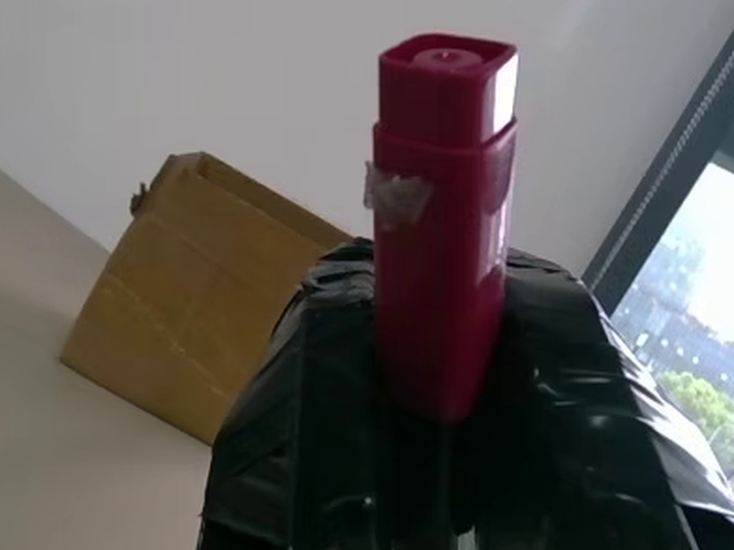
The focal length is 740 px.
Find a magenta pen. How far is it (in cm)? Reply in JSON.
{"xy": [445, 216], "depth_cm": 5.9}
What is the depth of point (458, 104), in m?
0.06
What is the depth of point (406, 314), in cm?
6.4
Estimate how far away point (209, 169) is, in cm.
47.1
